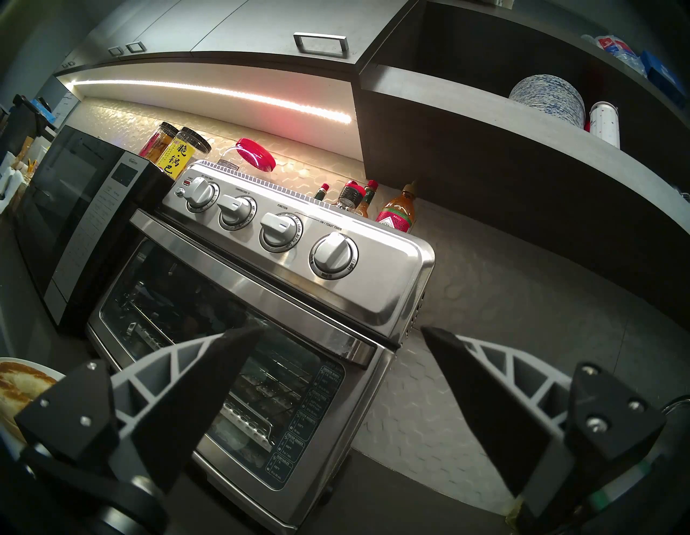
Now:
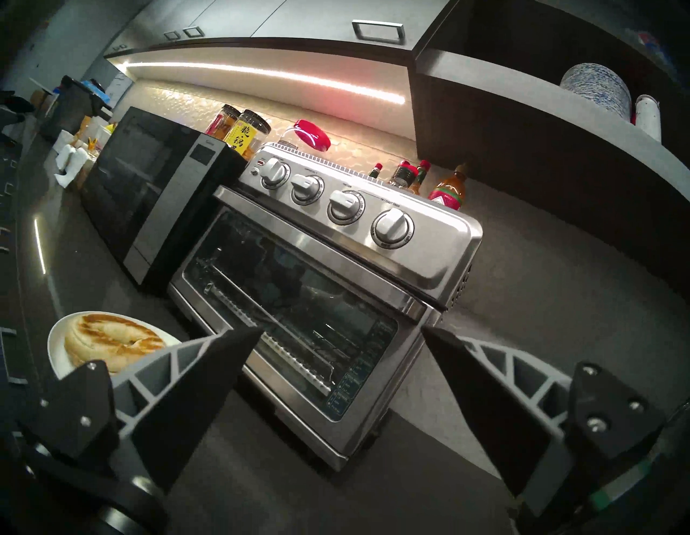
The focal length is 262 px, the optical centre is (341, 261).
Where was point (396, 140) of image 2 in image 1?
[345, 161]
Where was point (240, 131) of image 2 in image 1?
[176, 150]
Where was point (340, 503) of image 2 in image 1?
out of view
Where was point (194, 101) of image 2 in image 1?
[136, 120]
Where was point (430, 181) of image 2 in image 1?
[378, 201]
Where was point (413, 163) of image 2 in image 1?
[361, 183]
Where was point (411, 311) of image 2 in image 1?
[358, 356]
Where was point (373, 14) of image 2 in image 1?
[317, 27]
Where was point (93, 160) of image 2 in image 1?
[26, 183]
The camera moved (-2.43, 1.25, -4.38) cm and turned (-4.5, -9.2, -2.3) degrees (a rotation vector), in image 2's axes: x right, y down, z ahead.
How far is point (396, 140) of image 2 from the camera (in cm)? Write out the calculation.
Match in image 1: (345, 161)
Lens distortion: small
Without the rotation = (345, 161) rotated by (4.5, 9.2, 2.3) degrees = (393, 136)
Shift in y = 136 - 140 = -4 px, too small to triangulate
Depth by eye ≈ 75.8 cm
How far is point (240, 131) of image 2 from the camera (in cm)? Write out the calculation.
Match in image 1: (176, 150)
Lens distortion: too large to triangulate
Depth by eye ≈ 70.3 cm
